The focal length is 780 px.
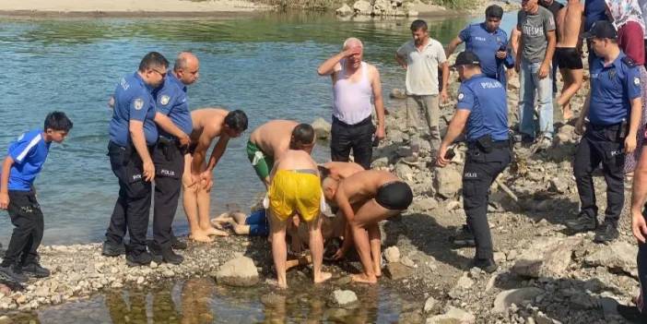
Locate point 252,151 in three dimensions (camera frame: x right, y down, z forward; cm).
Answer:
(-75, -11, 837)

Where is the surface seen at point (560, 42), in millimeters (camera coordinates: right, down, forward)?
(3093, -1561, 10227)

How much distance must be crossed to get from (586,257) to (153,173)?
404cm

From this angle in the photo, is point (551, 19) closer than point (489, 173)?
No

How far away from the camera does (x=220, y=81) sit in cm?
2098

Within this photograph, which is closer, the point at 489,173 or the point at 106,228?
the point at 489,173

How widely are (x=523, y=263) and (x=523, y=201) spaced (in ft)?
7.06

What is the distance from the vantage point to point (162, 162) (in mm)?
7676

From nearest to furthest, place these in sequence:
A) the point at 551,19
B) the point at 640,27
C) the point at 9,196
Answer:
the point at 9,196
the point at 640,27
the point at 551,19

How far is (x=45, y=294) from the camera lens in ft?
22.9

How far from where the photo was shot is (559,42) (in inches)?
403

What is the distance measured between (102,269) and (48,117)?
5.36 ft

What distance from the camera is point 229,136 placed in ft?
26.6

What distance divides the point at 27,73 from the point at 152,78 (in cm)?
1494

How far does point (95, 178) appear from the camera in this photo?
11.6 meters

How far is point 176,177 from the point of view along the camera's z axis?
7.78 m

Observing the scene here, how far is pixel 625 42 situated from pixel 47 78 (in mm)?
15778

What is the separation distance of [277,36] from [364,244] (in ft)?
85.4

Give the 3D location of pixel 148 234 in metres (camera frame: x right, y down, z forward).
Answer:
(-2.04, 0.84, 9.16)

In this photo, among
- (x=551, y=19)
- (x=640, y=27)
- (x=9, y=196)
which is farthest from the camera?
(x=551, y=19)

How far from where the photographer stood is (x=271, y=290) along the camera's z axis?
7.41 m

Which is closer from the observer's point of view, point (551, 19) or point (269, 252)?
point (269, 252)

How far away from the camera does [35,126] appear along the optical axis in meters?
14.8
